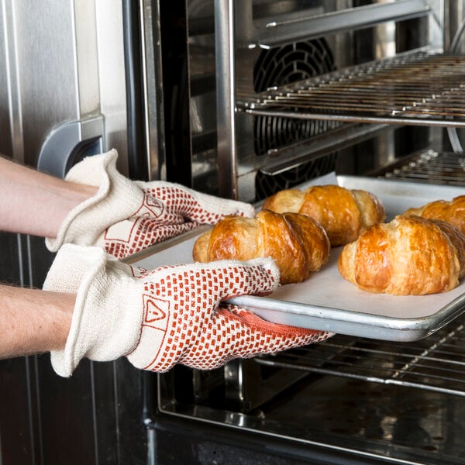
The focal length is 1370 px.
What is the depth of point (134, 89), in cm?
144.8
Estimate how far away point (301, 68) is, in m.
1.684
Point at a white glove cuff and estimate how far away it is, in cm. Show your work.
Pixel: (94, 306)
Edge pixels: (88, 247), (101, 360)
Size in the image = sqrt((101 - 88)^2 + (360 - 247)^2) = 114 px
Real size ≈ 10.1 cm
Depth = focal length * real size / size in the image = 1370 * 10.1 / 114 = 121.4 cm
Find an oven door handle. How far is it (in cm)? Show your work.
Pixel: (70, 145)
Edge pixels: (38, 169), (103, 122)
Size in the image = sqrt((103 - 38)^2 + (169 - 122)^2) = 80 px
Real size ≈ 8.7 cm
Depth = focal length * real size / size in the image = 1370 * 8.7 / 80 = 149.0 cm
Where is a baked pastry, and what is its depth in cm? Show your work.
Pixel: (268, 241)
Edge pixels: (198, 238), (328, 247)
Size in the image = sqrt((328 - 198)^2 + (247 - 238)^2) = 130 px
Real size ≈ 12.8 cm
Depth = focal length * real size / size in the image = 1370 * 12.8 / 130 = 134.9 cm
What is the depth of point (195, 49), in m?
1.502
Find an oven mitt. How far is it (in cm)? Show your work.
Pixel: (164, 311)
Edge pixels: (43, 286), (327, 335)
Size in the image = sqrt((327 - 43)^2 + (335 - 286)^2) = 288 px
Real size ≈ 25.9 cm
Depth = focal length * real size / size in the image = 1370 * 25.9 / 288 = 123.2 cm
